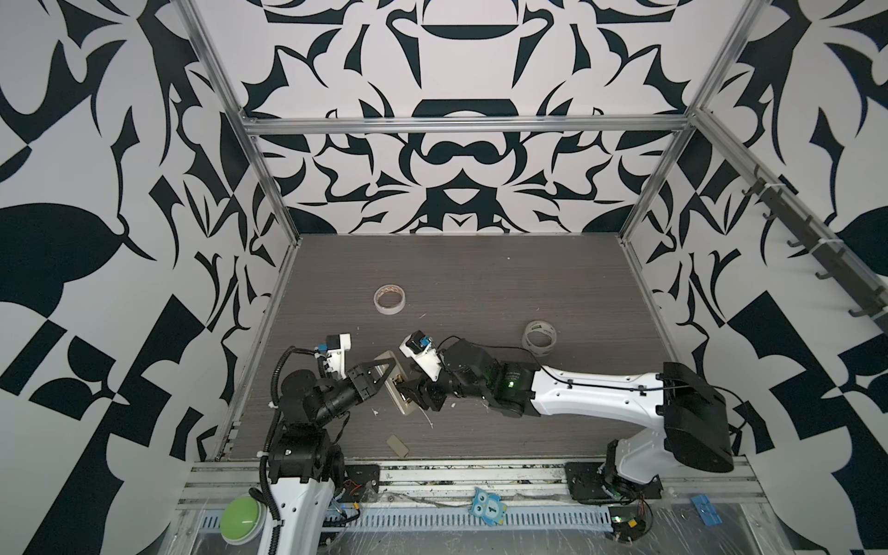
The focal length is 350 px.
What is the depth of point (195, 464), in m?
0.785
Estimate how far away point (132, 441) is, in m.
0.622
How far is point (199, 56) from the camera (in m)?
0.799
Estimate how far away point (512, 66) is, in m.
0.847
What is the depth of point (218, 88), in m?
0.847
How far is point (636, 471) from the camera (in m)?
0.604
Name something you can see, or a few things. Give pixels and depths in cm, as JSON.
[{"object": "grey battery cover", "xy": [392, 441], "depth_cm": 81.1}, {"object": "white masking tape roll", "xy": [389, 299], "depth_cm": 105.2}, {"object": "green push button", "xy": [240, 521], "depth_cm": 70.3}, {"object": "small electronics board", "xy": [628, 523], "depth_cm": 71.5}, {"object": "blue tape piece", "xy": [702, 503], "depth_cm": 71.4}, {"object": "white slotted cable duct", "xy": [597, 518], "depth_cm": 71.8}]
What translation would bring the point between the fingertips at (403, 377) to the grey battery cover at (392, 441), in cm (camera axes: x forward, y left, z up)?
8.3, 3.4, -17.4
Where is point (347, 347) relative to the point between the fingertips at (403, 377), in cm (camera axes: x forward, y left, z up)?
-2.4, 10.9, 6.8
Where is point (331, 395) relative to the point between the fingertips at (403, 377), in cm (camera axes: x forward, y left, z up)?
-8.2, 12.1, -0.8
